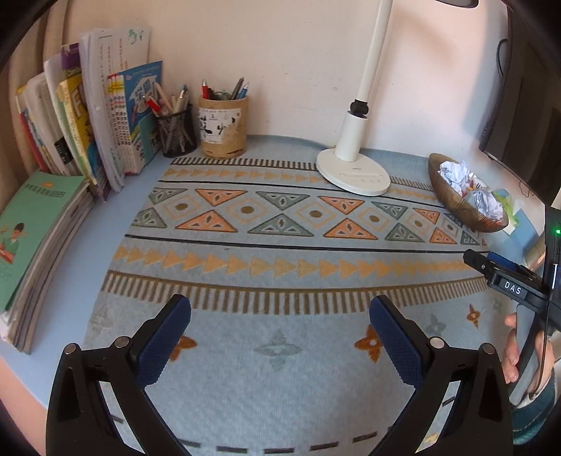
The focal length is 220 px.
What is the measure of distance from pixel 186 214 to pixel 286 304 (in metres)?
0.185

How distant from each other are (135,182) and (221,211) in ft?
0.651

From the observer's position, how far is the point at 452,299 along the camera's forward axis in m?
0.228

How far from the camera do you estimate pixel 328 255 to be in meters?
0.264

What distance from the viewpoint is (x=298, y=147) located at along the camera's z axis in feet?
1.490

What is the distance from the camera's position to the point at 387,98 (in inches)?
14.43

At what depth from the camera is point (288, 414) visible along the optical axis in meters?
0.139

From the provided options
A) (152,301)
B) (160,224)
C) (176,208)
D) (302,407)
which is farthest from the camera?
(176,208)

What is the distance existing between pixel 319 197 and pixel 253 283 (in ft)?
0.615

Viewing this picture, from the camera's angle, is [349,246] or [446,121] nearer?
[349,246]

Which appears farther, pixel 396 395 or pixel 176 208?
pixel 176 208

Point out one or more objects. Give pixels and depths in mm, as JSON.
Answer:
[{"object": "tan holder", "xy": [223, 128], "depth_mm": 346}, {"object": "blue table", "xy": [126, 205], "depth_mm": 288}]

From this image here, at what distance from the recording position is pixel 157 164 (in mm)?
373

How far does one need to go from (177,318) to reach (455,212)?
1.593ft

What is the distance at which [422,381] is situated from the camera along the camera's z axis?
0.049 m

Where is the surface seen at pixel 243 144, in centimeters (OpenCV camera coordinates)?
(-7.0, -17.9, 40.0)

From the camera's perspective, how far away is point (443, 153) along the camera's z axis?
0.449 metres

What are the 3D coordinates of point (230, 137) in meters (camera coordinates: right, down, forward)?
(-0.087, -0.178, 0.364)
